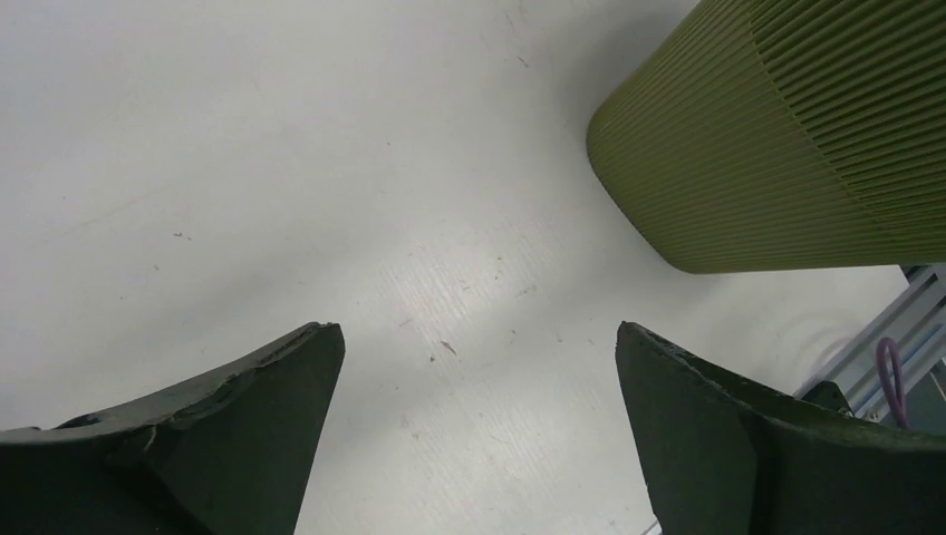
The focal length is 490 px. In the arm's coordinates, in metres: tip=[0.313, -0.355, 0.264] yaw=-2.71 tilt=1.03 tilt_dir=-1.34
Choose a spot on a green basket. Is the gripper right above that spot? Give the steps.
Green basket: pixel (782, 133)
Going straight down, the gripper lands at: (384, 347)
Gap right in the picture ≈ 0.194 m
Gap up in the picture ≈ 0.120 m
Picture right, in the arm's axes = (cos(yaw), sin(yaw)) = (cos(-2.71), sin(-2.71)) = (-0.908, -0.418)
Picture up, in the arm's axes = (-sin(yaw), cos(yaw)) = (0.418, -0.908)
Move = gap right × picture right + gap up × picture up = 0.194 × (-0.908, -0.418) + 0.120 × (0.418, -0.908) = (-0.126, -0.190) m
New position = tip + move = (0.313, -0.355) + (-0.126, -0.190) = (0.187, -0.545) m
Length of the move = √((-0.126)² + (-0.190)²) = 0.228 m
Lined up (within 0.02 m)? 0.228 ≥ 0.02, so no
